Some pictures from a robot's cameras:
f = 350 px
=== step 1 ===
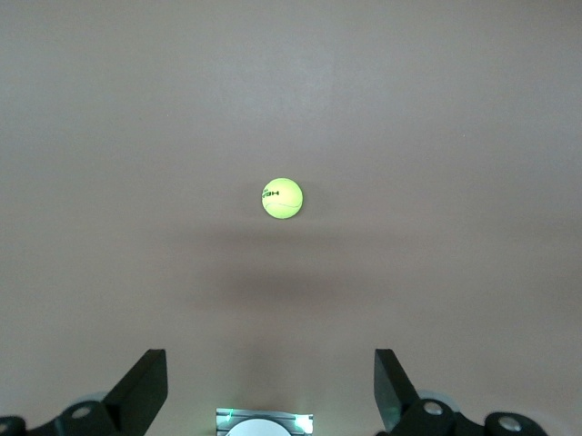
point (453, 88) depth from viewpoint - 22.1 inches
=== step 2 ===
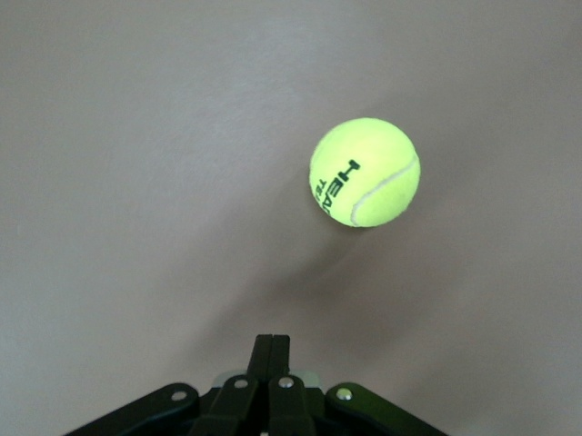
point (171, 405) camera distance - 4.1 inches
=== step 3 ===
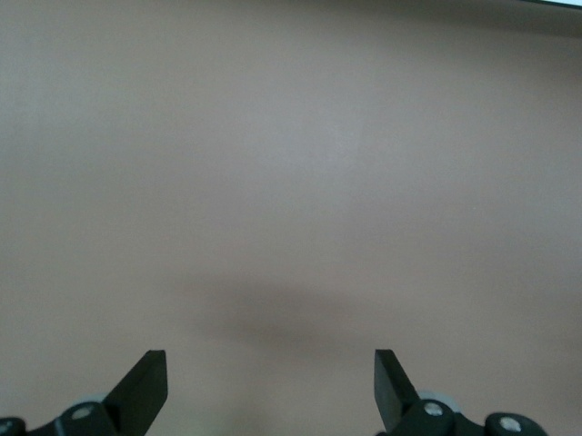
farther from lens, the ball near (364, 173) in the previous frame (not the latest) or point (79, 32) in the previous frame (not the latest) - Point (79, 32) in the previous frame (not the latest)
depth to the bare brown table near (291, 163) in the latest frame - 25.0 inches
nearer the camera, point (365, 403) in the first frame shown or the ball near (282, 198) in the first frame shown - The ball near (282, 198) in the first frame shown
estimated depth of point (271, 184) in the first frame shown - 22.0 inches
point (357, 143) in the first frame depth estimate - 22.9 inches
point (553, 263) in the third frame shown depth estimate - 24.1 inches
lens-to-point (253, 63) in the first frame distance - 22.0 inches
